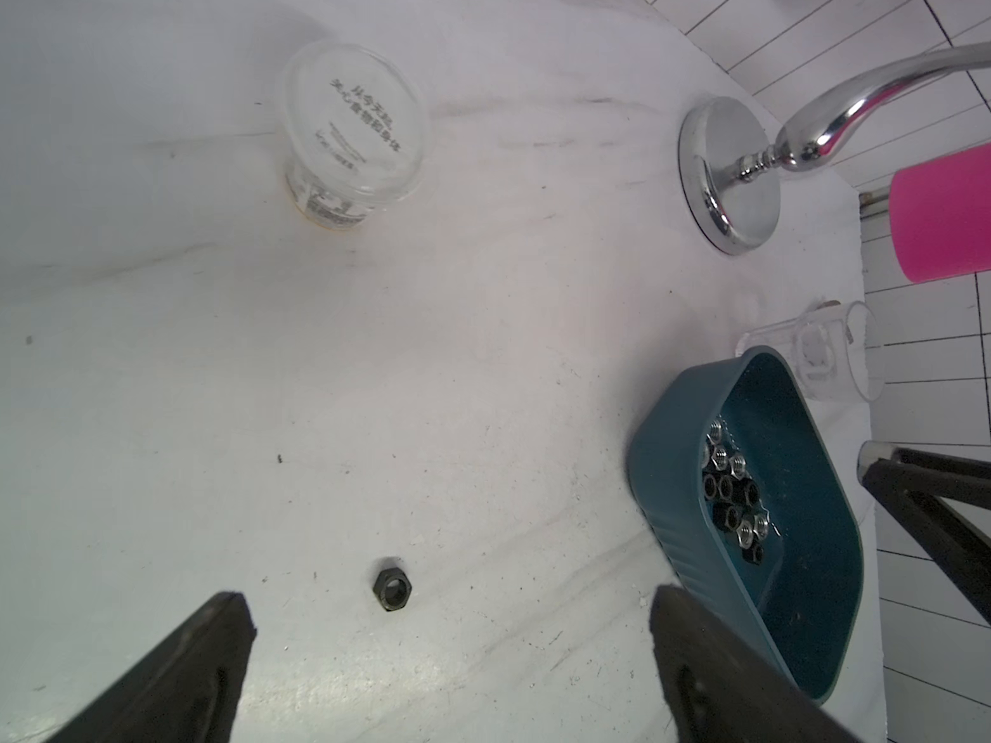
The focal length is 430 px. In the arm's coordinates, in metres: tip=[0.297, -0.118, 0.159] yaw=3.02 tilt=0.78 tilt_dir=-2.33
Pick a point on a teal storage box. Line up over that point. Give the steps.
Teal storage box: pixel (790, 601)
Spot straight below the gripper: (295, 505)
Offset right in the picture ≈ 0.416 m
Offset up in the picture ≈ -0.108 m
Picture right, in the arm's axes = (cos(yaw), sin(yaw)) = (cos(3.02), sin(3.02)) = (-0.993, 0.121)
Picture up, in the arm's axes = (-sin(yaw), cos(yaw)) = (-0.121, -0.993)
Move = offset right * picture right + offset up * picture up = 0.416 * (-0.993, 0.121) + (-0.108) * (-0.121, -0.993) = (-0.400, 0.158) m
Target = tip + move = (0.297, -0.118) + (-0.400, 0.158) = (-0.103, 0.040) m
Distance to move = sqrt((-0.400)^2 + 0.158^2) = 0.430 m
Lined up before the move (within 0.02 m)? 0.430 >= 0.02, so no
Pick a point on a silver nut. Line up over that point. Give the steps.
Silver nut: pixel (744, 532)
Spot straight below the gripper: (295, 505)
Offset right in the picture ≈ 0.375 m
Offset up in the picture ≈ -0.051 m
Picture right, in the arm's axes = (cos(yaw), sin(yaw)) = (cos(3.02), sin(3.02)) = (-0.993, 0.121)
Picture up, in the arm's axes = (-sin(yaw), cos(yaw)) = (-0.121, -0.993)
Move = offset right * picture right + offset up * picture up = 0.375 * (-0.993, 0.121) + (-0.051) * (-0.121, -0.993) = (-0.366, 0.096) m
Target = tip + move = (0.297, -0.118) + (-0.366, 0.096) = (-0.069, -0.022) m
Distance to move = sqrt((-0.366)^2 + 0.096^2) = 0.378 m
Lined up before the move (within 0.02 m)? 0.378 >= 0.02, so no
